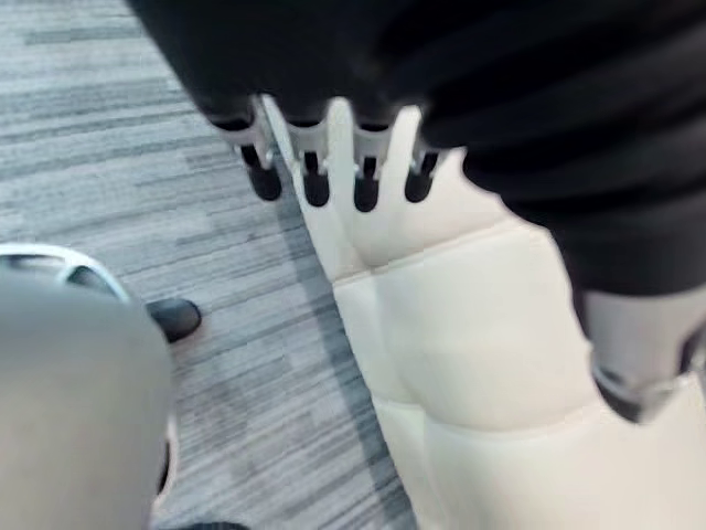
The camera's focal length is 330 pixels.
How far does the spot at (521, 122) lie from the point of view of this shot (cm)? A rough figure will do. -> 5
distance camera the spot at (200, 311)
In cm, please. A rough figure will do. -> 56
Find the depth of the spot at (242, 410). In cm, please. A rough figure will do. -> 56
